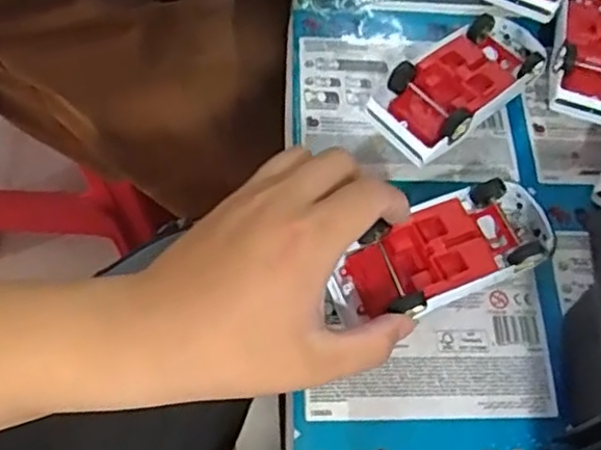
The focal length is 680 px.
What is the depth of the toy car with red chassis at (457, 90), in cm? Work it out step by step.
Edges: (387, 140), (523, 27)
Actual size ≈ 11.1 cm
Apparent size = √((523 − 387)² + (140 − 27)²) = 177 px
Depth = focal length × actual size / apparent size = 680 × 11.1 / 177 = 42.6 cm
